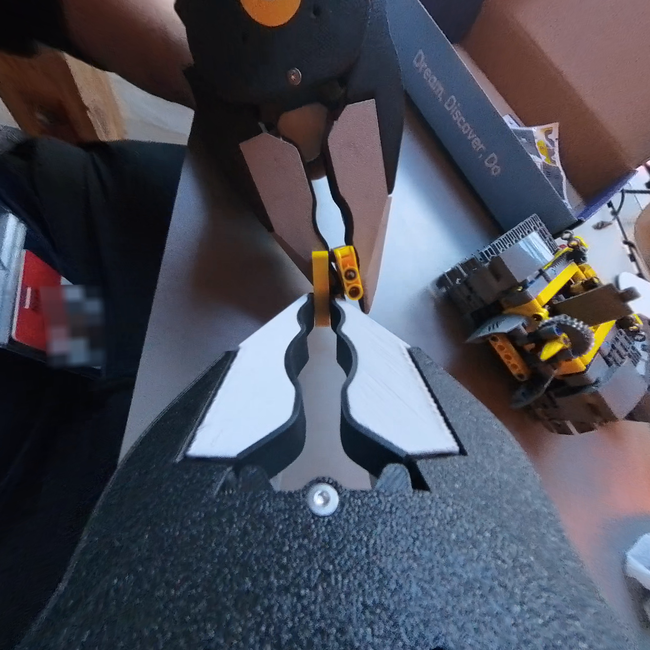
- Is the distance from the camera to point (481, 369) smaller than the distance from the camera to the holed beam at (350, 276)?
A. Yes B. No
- B.
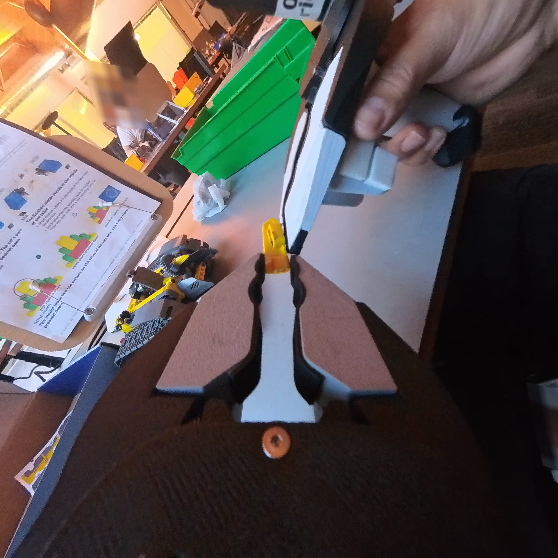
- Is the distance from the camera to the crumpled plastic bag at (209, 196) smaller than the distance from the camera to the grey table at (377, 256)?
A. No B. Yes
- A.
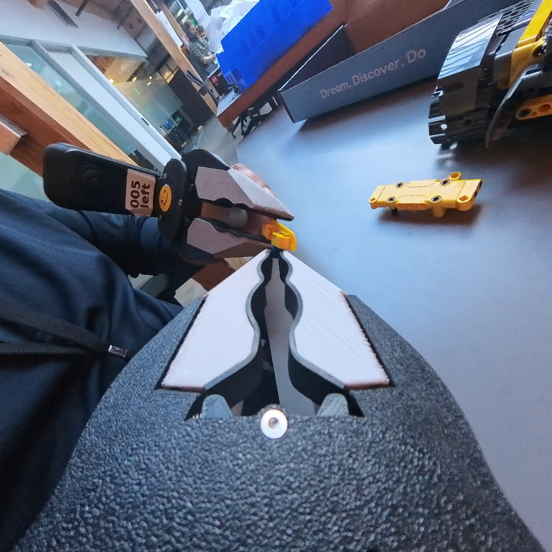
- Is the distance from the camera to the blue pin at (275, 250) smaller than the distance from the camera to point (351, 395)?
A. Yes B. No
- B.
